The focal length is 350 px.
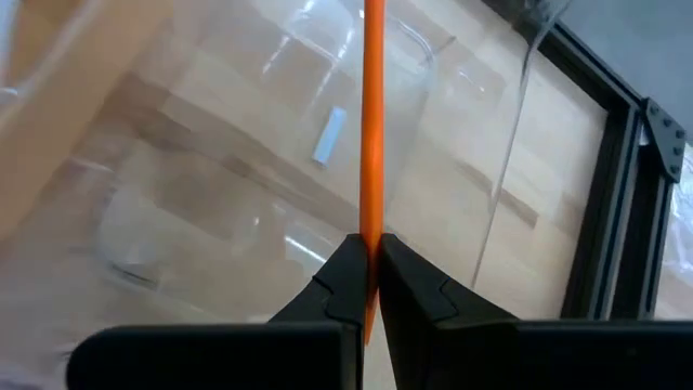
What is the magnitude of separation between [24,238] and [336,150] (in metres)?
0.16

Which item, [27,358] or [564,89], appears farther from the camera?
[564,89]

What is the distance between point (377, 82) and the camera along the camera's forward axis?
0.11m

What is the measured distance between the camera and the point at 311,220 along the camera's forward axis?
20.7 cm

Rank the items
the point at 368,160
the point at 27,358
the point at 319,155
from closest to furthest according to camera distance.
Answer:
1. the point at 368,160
2. the point at 27,358
3. the point at 319,155

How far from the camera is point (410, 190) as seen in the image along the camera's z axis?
0.773 ft

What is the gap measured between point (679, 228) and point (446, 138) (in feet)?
0.79

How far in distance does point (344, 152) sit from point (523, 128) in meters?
0.16

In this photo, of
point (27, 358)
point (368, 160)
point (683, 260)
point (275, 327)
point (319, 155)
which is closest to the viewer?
point (275, 327)

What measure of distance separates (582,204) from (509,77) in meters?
0.12

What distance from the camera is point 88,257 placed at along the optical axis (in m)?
0.16

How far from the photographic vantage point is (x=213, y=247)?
0.18m

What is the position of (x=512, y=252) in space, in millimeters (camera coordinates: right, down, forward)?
(124, 42, 259)

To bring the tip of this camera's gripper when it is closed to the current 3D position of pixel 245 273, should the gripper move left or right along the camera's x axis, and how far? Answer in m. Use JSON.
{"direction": "left", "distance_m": 0.064}

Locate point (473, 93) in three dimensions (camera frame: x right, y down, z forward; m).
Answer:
(0.100, -0.078, 0.271)

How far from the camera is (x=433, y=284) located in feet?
0.24

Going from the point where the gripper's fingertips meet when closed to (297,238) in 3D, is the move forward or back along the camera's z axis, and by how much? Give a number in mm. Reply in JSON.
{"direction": "forward", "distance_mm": 93}

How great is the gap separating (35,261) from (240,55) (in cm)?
14.6

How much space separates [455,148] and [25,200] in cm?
24.8

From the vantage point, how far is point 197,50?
19.9 cm

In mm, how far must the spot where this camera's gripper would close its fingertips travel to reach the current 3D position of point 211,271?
111

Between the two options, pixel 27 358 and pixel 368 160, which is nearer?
pixel 368 160

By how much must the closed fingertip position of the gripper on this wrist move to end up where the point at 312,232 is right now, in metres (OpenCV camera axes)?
(-0.029, 0.003, 0.097)

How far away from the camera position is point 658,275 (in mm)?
288

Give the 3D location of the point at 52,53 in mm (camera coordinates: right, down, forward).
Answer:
(-142, -69, 169)

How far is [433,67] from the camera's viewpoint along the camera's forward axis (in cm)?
26.0

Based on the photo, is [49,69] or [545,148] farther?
[545,148]
